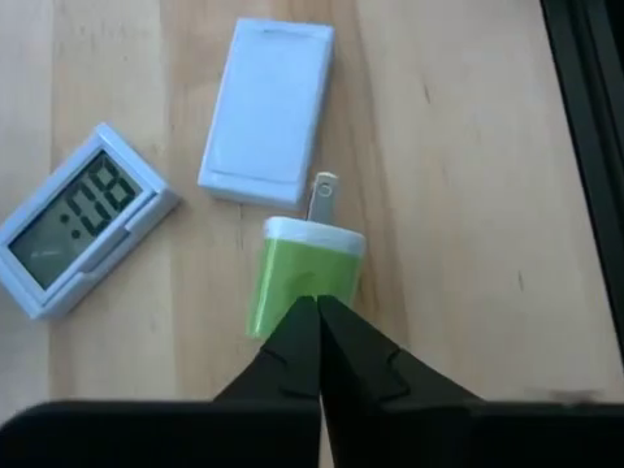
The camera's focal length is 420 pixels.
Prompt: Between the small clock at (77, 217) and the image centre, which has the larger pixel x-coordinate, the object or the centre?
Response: the centre

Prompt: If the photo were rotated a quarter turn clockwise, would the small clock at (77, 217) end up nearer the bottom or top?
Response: top

